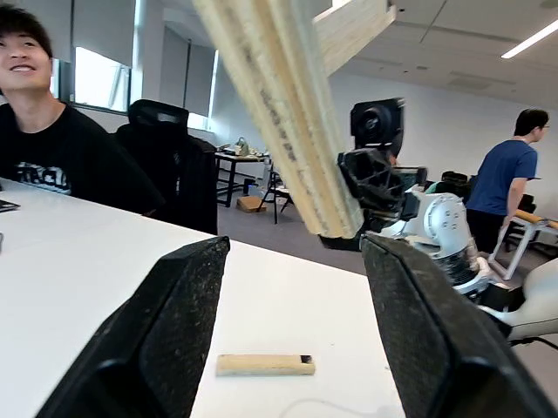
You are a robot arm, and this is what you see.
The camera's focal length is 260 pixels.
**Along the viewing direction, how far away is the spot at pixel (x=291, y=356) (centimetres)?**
about 36.6 cm

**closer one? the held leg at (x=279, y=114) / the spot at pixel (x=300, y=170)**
the held leg at (x=279, y=114)

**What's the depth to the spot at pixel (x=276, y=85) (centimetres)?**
about 13.6 cm

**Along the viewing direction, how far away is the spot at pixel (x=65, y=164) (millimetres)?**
about 823 mm

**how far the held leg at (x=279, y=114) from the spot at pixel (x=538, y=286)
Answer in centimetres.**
about 35.2 cm

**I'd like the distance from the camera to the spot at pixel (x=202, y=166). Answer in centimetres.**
about 123.4 cm

